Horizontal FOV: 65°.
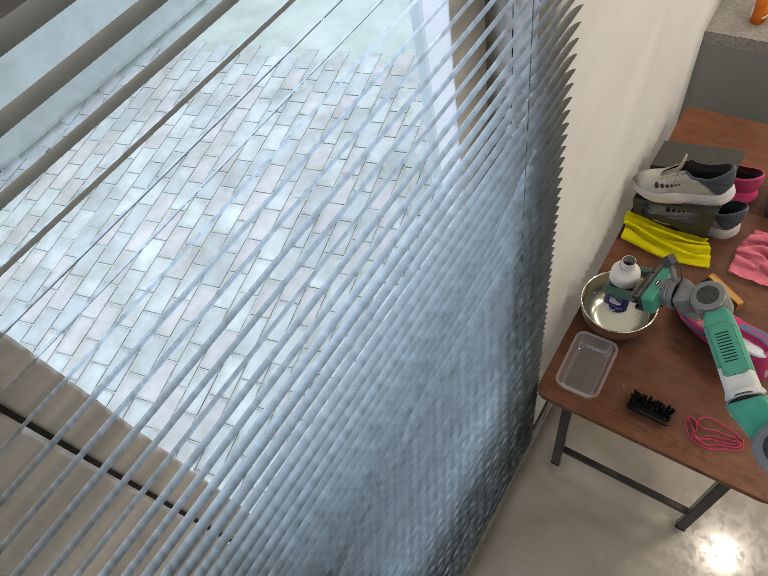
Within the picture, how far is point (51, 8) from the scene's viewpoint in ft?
0.775

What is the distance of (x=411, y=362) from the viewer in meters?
0.720

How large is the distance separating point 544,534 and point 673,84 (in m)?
1.533

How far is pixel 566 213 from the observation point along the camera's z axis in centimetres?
126.1

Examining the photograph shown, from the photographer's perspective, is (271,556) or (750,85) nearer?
(271,556)

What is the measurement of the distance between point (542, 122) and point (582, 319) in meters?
0.962

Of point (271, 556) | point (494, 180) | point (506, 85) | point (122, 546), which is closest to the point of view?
point (122, 546)

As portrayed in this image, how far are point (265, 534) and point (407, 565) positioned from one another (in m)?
0.636

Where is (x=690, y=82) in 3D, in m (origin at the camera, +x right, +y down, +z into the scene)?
(1.106, -0.742, 2.172)

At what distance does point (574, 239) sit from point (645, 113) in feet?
1.551

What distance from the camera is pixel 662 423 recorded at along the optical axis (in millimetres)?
1459

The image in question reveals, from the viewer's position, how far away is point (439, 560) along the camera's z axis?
1396 mm

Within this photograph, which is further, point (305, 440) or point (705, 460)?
point (705, 460)

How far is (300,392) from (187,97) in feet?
0.907

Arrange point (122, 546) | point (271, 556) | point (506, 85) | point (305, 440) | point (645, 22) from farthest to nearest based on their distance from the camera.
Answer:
point (645, 22), point (506, 85), point (271, 556), point (305, 440), point (122, 546)

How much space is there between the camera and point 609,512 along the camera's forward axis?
2.070m

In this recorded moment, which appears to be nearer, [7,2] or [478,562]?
[7,2]

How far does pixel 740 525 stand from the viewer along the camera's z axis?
78.14 inches

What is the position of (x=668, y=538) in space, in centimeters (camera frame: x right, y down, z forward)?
(94.5, 83.2, 199.7)

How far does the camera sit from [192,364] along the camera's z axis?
14.70 inches

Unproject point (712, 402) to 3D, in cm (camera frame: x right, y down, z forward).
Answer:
(80.8, 28.2, 147.9)

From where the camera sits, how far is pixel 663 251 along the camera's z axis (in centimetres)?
173.6

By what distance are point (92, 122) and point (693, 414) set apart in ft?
5.059
